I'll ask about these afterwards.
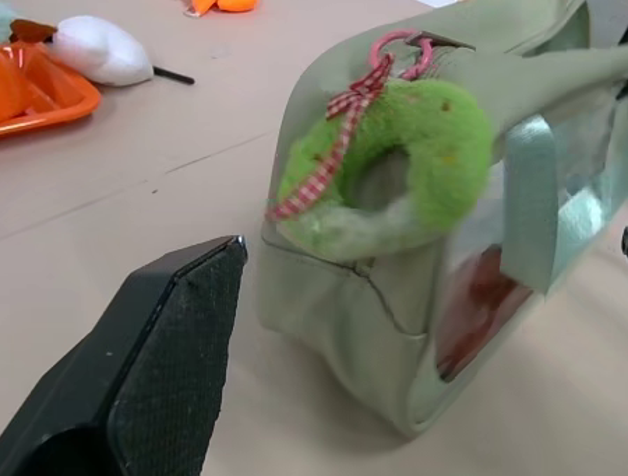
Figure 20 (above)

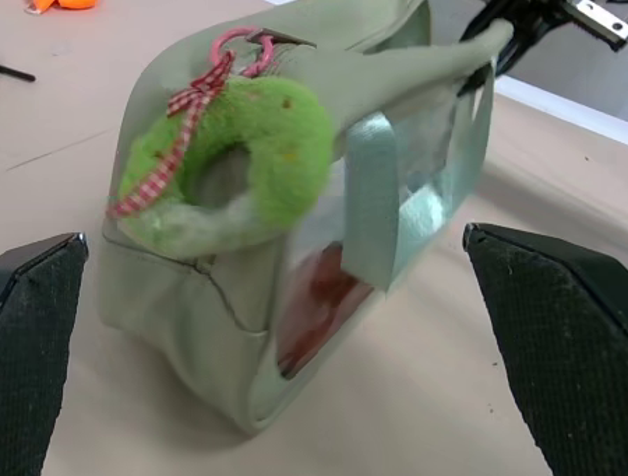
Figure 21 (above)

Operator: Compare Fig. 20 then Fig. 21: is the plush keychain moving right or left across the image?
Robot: Left
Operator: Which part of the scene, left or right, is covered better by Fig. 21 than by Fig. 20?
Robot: Right
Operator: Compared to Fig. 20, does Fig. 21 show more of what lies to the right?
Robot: Yes
